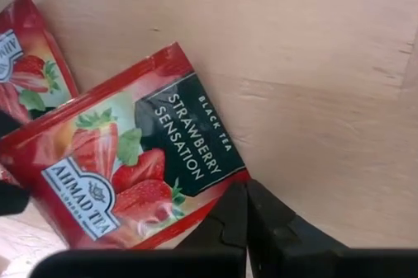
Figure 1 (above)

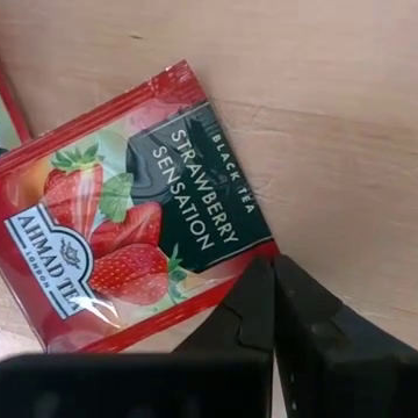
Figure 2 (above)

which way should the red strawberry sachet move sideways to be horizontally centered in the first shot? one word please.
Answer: right
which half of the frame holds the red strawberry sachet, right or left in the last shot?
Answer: left
